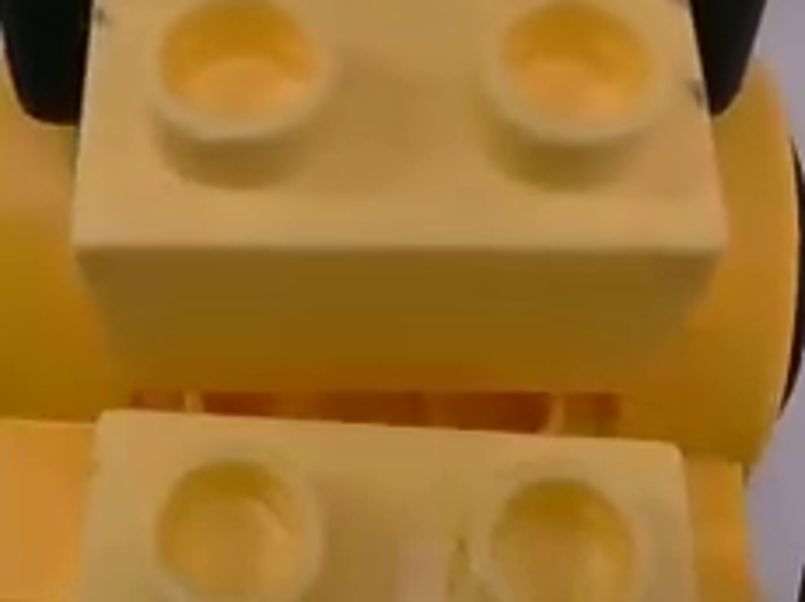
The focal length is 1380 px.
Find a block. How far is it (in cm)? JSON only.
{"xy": [400, 141], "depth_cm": 7.0}
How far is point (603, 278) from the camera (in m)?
0.07
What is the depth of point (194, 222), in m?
0.07
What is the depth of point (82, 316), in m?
0.09
